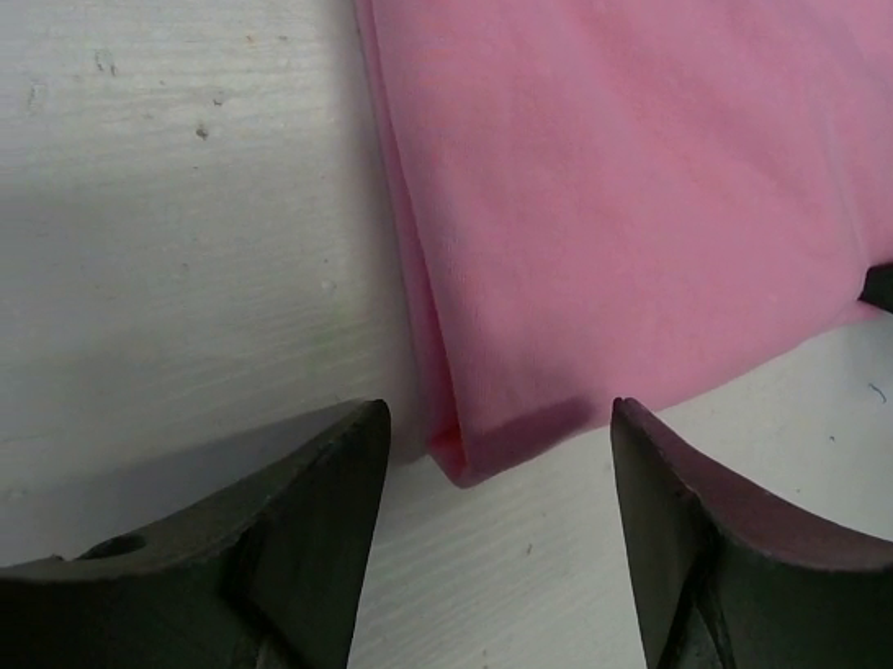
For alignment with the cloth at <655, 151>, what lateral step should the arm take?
Approximately 43 millimeters to the right.
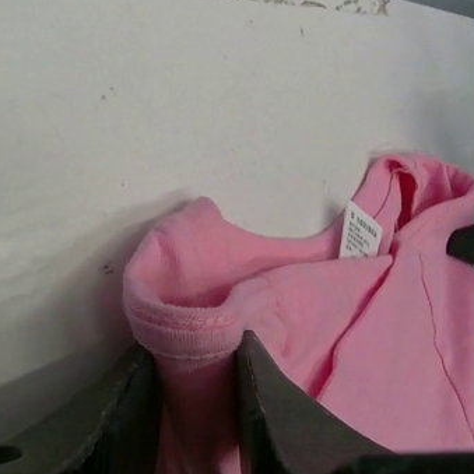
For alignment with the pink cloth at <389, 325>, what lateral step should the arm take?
Approximately 78 millimeters to the right.
